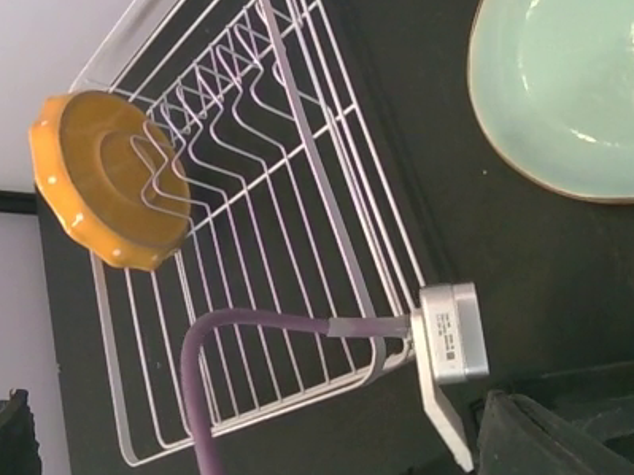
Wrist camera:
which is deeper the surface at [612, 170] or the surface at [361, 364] The surface at [361, 364]
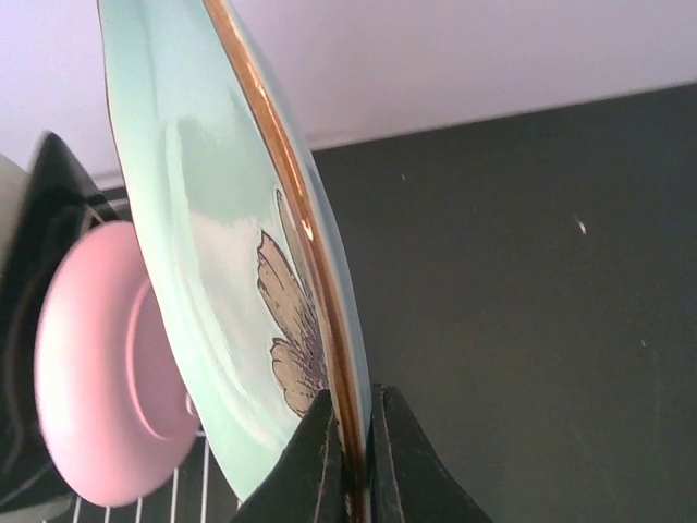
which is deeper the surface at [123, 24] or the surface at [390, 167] The surface at [390, 167]
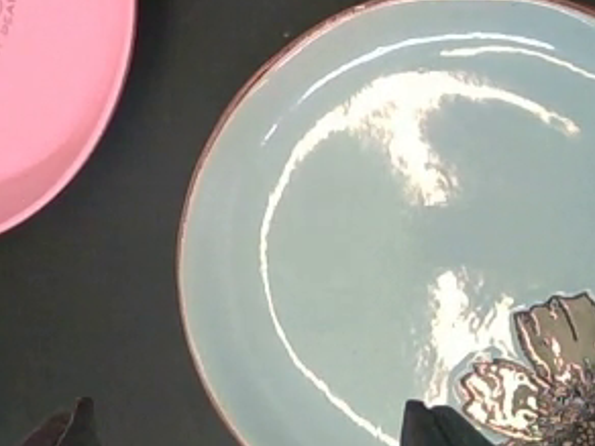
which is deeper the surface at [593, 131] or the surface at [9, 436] The surface at [9, 436]
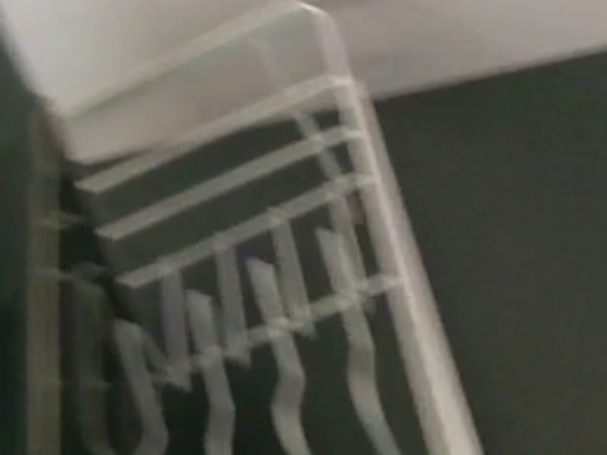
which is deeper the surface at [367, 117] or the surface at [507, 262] The surface at [367, 117]
